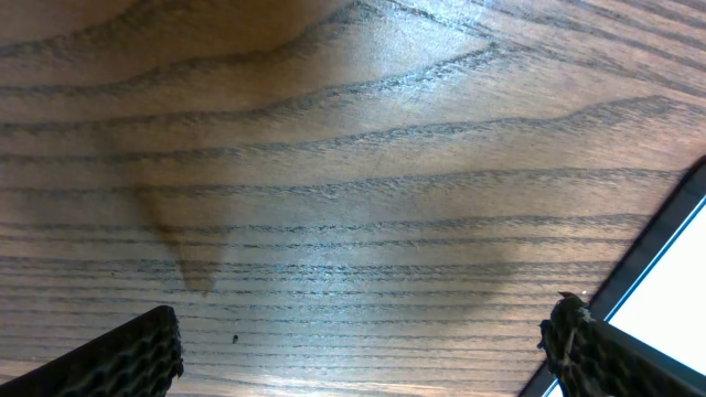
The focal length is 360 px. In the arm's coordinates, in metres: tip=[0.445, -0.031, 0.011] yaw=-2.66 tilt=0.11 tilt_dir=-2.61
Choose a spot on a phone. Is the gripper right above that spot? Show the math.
Phone: pixel (648, 298)
Where the gripper would land: (344, 282)
Error right in the picture ≈ 0.105 m
Error up in the picture ≈ -0.012 m
Picture right, in the arm's axes = (cos(yaw), sin(yaw)) = (cos(-2.66), sin(-2.66)) = (-0.886, -0.463)
Picture up, in the arm's axes = (-sin(yaw), cos(yaw)) = (0.463, -0.886)
Move = error right × picture right + error up × picture up = 0.105 × (-0.886, -0.463) + (-0.012) × (0.463, -0.886) = (-0.099, -0.038) m
Target = tip + move = (0.445, -0.031) + (-0.099, -0.038) = (0.346, -0.069) m
Distance to move = √((-0.099)² + (-0.038)²) = 0.106 m
Lined up (within 0.02 m)? 0.106 ≥ 0.02, so no
